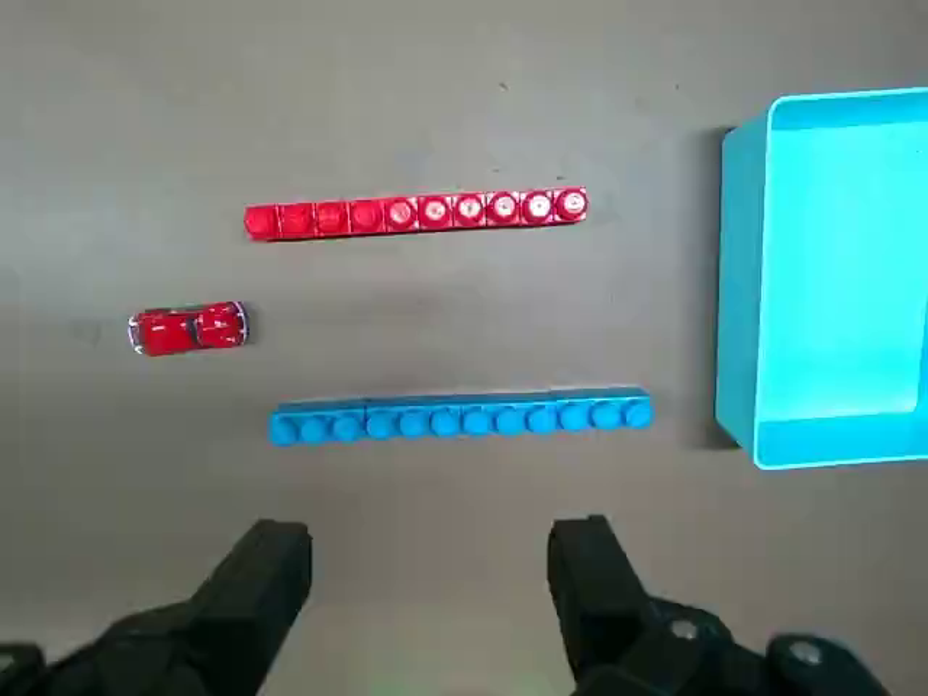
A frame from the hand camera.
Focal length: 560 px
1. Which is nearer the left edge of the frame, the toy car or the blue block at x=619, y=406?
the toy car
2. To widen the gap between the blue block at x=619, y=406 and the toy car by moving only the blue block at x=619, y=406, should it be shoved left or right in the image?
right
